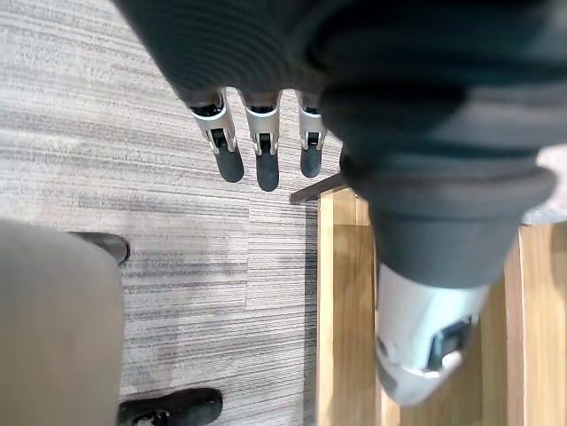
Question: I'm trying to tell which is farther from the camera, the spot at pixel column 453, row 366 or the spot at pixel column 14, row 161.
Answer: The spot at pixel column 14, row 161

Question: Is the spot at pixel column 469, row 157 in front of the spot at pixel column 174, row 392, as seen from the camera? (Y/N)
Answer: Y

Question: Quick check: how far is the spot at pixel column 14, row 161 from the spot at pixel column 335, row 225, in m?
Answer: ~0.543 m

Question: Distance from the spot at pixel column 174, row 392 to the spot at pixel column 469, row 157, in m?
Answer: ~0.604 m

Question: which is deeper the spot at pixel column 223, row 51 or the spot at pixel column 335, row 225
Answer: The spot at pixel column 335, row 225

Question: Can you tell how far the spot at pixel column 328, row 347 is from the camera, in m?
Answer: ~0.510 m

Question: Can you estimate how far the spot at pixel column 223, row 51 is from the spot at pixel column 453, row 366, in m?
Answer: ~0.099 m

